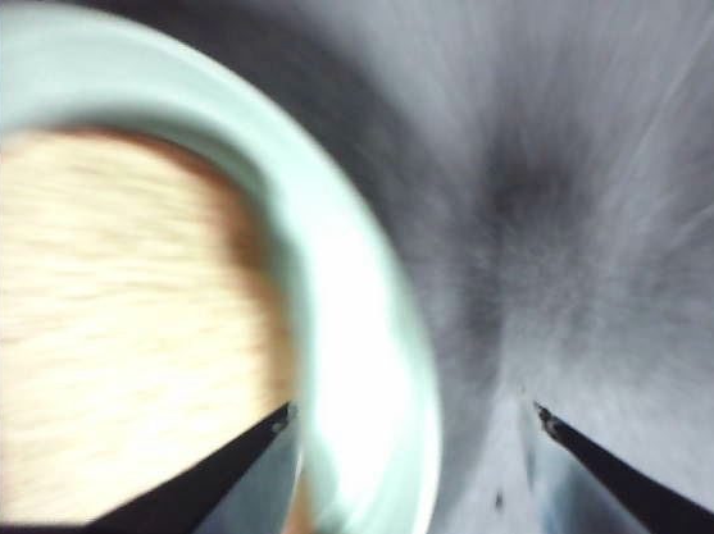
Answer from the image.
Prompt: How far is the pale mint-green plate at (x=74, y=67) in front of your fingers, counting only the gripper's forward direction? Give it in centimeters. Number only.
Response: 6.0

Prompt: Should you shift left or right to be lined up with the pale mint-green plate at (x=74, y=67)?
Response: left

